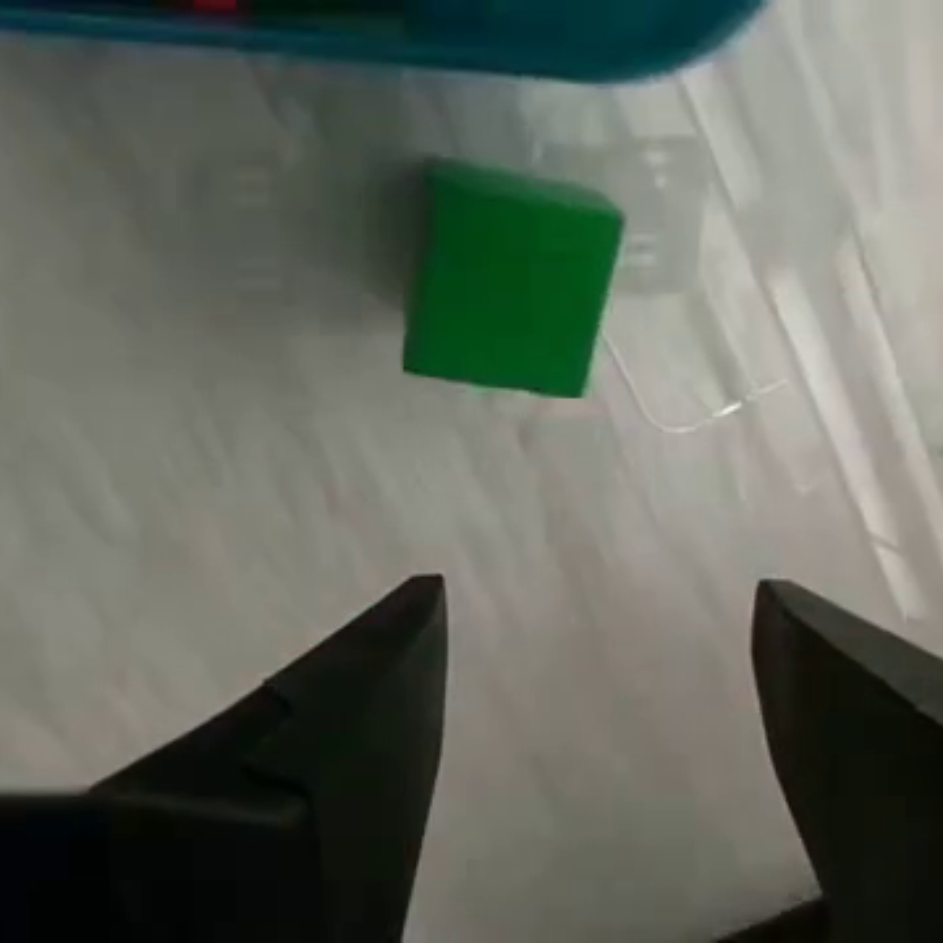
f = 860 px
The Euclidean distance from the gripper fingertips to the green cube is 57 mm.
